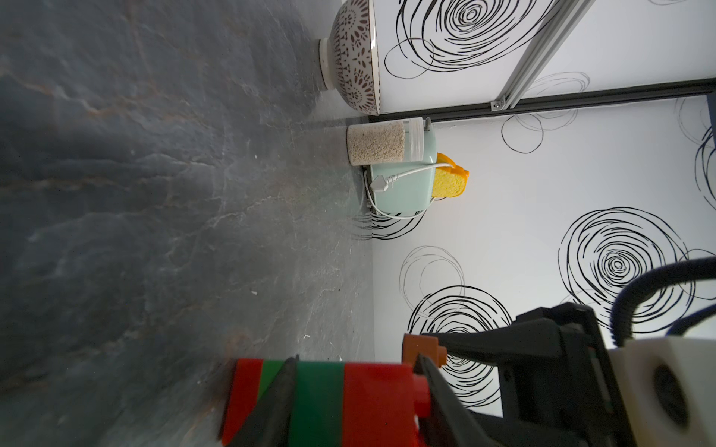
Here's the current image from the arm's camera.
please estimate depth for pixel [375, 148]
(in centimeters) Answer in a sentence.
The distance from the camera to pixel [375, 148] is 40.6 centimeters.
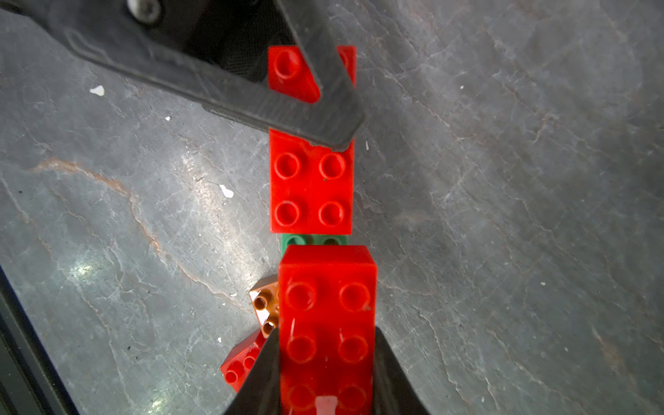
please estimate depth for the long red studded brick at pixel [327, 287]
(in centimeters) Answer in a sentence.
The distance from the camera to the long red studded brick at pixel [327, 287] is 7.1 centimeters.
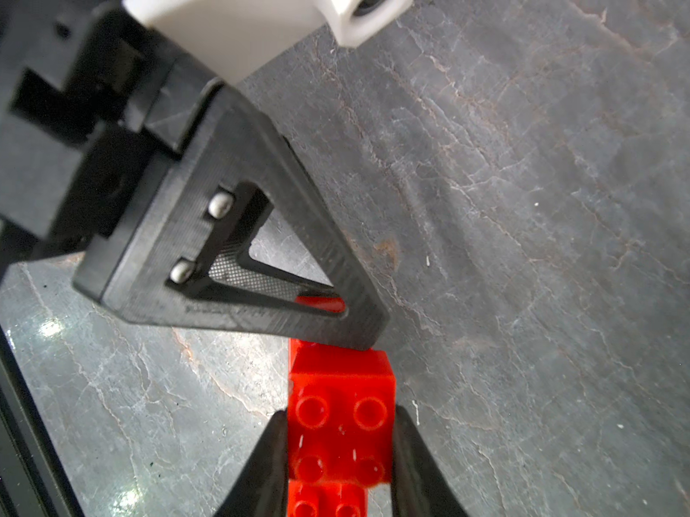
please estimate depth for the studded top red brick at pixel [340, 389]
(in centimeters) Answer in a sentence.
The distance from the camera to the studded top red brick at pixel [340, 389] is 8.4 centimeters.
